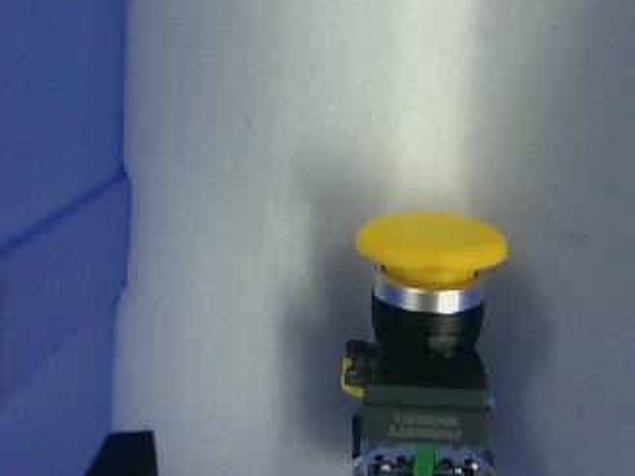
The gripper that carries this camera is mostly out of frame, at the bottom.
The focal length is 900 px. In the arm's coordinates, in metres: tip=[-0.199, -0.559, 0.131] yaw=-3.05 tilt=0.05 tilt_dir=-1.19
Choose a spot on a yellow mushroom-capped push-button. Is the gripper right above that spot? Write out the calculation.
Yellow mushroom-capped push-button: pixel (423, 250)
Spot straight below the gripper: (413, 346)
Offset right in the image ≈ 0.002 m
Offset up in the image ≈ 0.025 m
Image right, in the arm's axes = (cos(yaw), sin(yaw)) = (cos(-3.05), sin(-3.05)) = (-0.996, -0.091)
Image up, in the arm's axes = (-sin(yaw), cos(yaw)) = (0.091, -0.996)
Move = offset right * image right + offset up * image up = 0.002 * (-0.996, -0.091) + 0.025 * (0.091, -0.996) = (0.000, -0.025) m
Goal = tip + move = (-0.199, -0.559) + (0.000, -0.025) = (-0.199, -0.584) m
Length of the move = sqrt(0.000^2 + (-0.025)^2) = 0.025 m
Lined up (within 0.02 m)? 0.025 >= 0.02, so no
